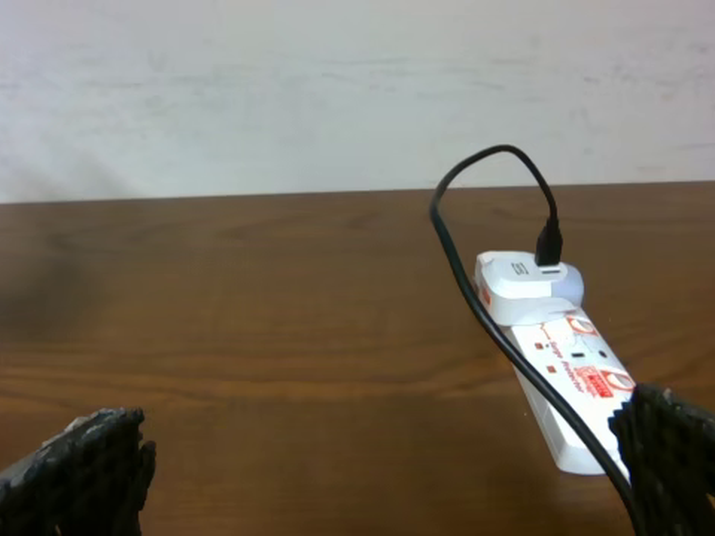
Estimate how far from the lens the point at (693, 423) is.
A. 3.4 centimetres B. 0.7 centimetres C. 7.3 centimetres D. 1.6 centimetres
C
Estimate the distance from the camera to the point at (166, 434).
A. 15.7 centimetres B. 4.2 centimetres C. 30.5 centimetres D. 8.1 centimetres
C
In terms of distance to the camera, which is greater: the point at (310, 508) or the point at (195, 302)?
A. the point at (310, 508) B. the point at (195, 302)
B
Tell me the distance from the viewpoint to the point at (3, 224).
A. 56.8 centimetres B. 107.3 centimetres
A
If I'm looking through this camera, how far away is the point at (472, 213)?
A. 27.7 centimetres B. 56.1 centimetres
B
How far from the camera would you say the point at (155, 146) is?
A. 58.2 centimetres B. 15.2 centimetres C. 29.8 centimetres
A
